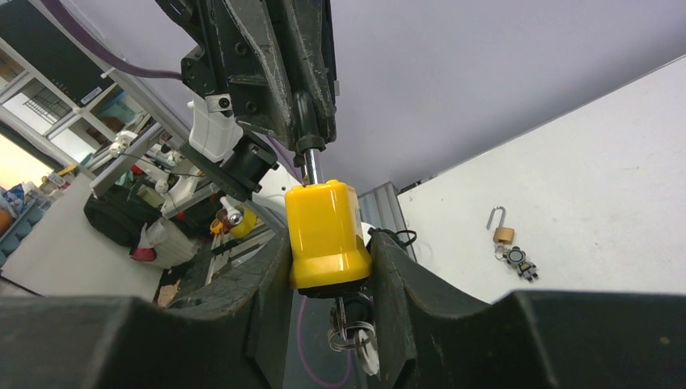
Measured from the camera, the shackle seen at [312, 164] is 5.2 inches away.
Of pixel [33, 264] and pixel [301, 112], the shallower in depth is pixel [301, 112].
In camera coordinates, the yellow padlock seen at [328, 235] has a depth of 4.7 inches.
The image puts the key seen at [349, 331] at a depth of 5.0 inches.
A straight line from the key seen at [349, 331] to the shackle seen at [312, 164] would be 2.4 inches long.
